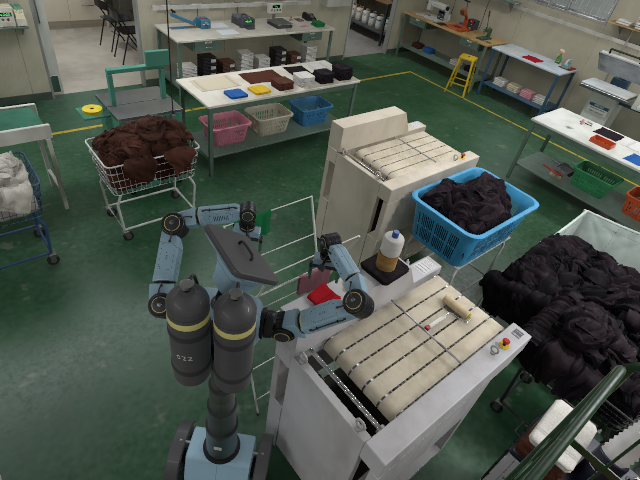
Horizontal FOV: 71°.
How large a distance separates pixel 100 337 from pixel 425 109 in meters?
6.03

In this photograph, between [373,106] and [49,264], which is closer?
[49,264]

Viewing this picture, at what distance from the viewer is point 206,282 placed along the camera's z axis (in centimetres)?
377.7

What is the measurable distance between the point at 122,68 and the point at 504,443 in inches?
169.50

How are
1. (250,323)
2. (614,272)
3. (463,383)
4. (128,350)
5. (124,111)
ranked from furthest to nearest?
(124,111)
(614,272)
(128,350)
(463,383)
(250,323)

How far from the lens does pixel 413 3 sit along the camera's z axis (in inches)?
354.03

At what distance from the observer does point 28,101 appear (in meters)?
5.65

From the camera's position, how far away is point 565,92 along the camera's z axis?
300.97 inches

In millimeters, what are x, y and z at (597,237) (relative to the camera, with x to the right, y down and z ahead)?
(2750, -25, 4416)

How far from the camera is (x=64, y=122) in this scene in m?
5.41

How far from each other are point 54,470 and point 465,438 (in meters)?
2.55

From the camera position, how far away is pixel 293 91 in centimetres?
499.1

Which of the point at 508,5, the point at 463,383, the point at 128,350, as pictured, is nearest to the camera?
the point at 463,383

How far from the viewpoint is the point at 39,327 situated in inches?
126.66

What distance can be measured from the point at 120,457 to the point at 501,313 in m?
2.89

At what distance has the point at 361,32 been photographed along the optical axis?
10.32 meters

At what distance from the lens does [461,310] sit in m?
2.50

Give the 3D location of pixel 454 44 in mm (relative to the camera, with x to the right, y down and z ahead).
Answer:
(2723, -3958, 9021)

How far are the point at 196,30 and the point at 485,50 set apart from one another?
16.191 ft

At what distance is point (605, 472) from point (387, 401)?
860 mm

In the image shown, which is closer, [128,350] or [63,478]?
[63,478]

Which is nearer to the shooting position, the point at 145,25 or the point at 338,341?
the point at 338,341

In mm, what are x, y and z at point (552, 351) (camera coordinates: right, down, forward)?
(1357, 651, 2600)
